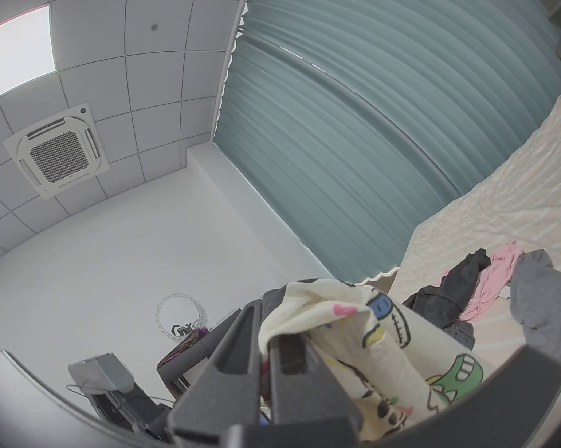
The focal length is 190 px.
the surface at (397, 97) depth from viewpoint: 1.02 metres.
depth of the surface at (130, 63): 0.97 metres.
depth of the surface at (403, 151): 1.20 metres.
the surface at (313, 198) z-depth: 2.02 metres.
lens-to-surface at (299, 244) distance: 2.41 metres.
